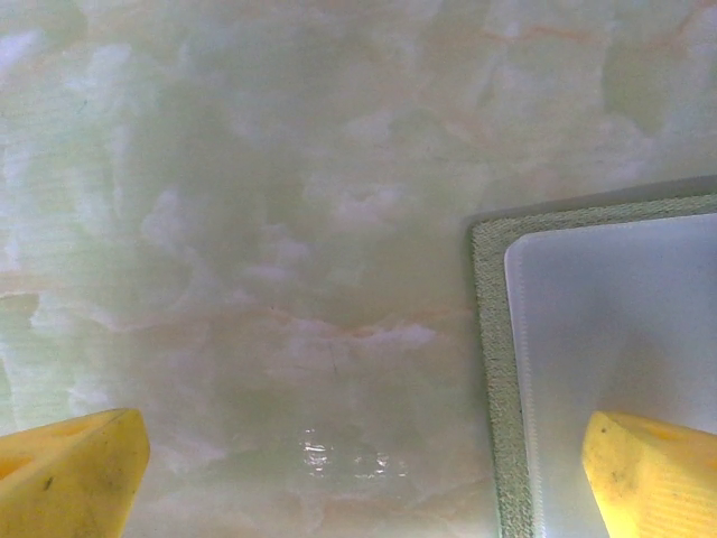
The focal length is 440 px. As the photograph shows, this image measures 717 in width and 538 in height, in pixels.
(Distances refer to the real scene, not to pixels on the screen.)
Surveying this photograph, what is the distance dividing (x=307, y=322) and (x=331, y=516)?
1.93 inches

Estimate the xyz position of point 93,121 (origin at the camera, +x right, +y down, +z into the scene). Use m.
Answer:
(-0.066, -0.037, 0.109)

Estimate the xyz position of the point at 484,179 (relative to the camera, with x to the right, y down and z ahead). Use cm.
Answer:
(2.8, -2.0, 9.8)

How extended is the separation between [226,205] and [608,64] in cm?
9.1

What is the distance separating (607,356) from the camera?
0.10 metres

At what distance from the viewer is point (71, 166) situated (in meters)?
0.11

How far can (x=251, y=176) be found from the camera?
0.10 meters

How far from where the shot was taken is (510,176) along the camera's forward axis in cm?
9.7

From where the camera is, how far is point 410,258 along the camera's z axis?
0.10 meters

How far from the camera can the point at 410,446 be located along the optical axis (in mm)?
105

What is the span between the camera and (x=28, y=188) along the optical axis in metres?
0.11

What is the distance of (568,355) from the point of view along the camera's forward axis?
0.322ft

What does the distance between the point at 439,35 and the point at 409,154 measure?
2.7 cm

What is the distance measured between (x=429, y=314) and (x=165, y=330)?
0.07 meters

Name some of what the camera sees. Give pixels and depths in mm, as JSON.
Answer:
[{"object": "card holder", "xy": [490, 370], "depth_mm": 101}]
